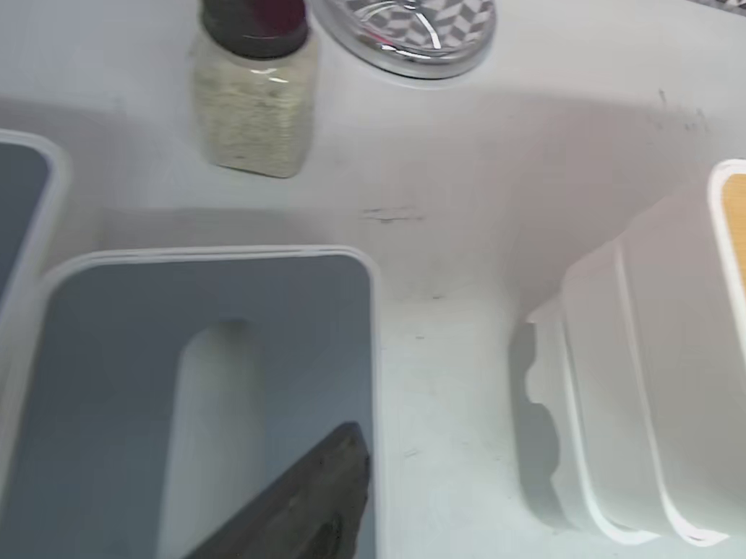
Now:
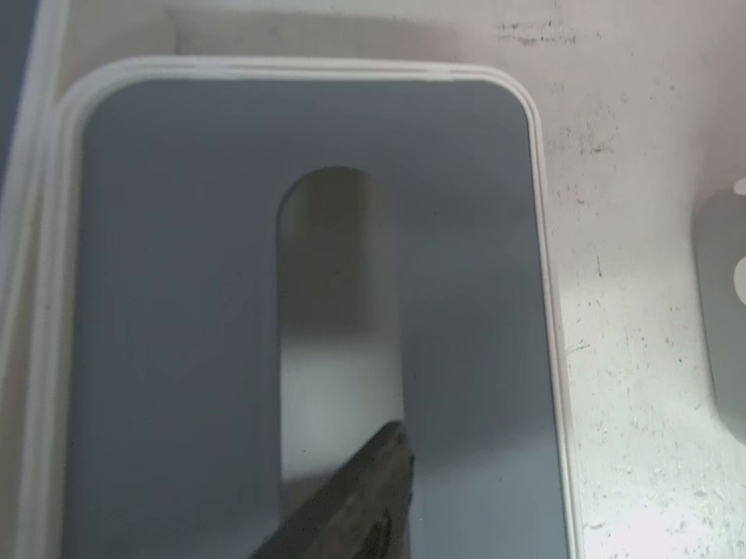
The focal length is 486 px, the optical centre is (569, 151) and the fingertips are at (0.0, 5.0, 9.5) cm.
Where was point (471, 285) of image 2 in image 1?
[317, 395]
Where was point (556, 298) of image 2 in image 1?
[384, 411]
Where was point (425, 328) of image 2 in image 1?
[279, 428]
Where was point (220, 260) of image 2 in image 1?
[134, 385]
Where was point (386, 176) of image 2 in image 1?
[262, 322]
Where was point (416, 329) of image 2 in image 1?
[272, 430]
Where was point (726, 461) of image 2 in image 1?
[532, 543]
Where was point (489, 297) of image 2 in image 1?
[329, 403]
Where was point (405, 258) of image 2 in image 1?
[270, 379]
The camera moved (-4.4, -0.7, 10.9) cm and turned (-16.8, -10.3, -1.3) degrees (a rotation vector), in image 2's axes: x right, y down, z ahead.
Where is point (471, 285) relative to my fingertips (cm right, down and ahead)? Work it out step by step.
In image 1: (317, 395)
Lens distortion: small, but non-square pixels can throw off triangulation
Estimated depth ≈ 14.8 cm
Right of the camera ≈ -3.0 cm
Down from the camera ≈ 3.8 cm
From the fingertips = (right, down, depth) - fingertips = (-3.0, 3.8, 14.8) - (0.0, 5.0, 9.5) = (-3.0, -1.2, 5.3) cm
Between the fingers? no
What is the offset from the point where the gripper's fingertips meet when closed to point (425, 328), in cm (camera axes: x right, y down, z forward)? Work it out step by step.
In image 1: (279, 428)
Lens distortion: small, but non-square pixels can throw off triangulation
Estimated depth ≈ 14.2 cm
Right of the camera ≈ -4.3 cm
Down from the camera ≈ 4.9 cm
From the fingertips = (right, down, depth) - fingertips = (-4.3, 4.9, 14.2) - (0.0, 5.0, 9.5) = (-4.3, -0.1, 4.7) cm
Between the fingers? no
